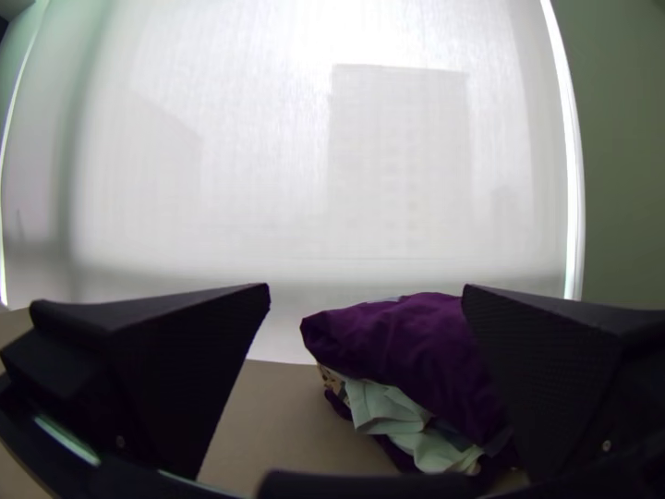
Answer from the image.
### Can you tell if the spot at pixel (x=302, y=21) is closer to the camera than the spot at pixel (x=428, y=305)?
no

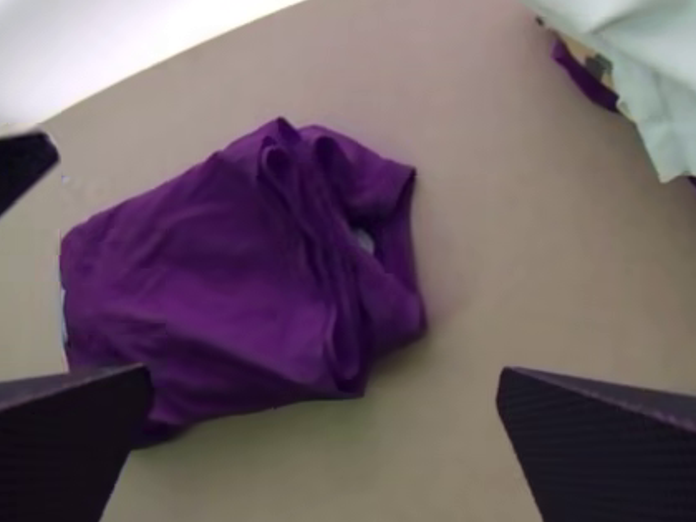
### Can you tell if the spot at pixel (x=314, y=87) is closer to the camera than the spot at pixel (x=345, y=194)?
no

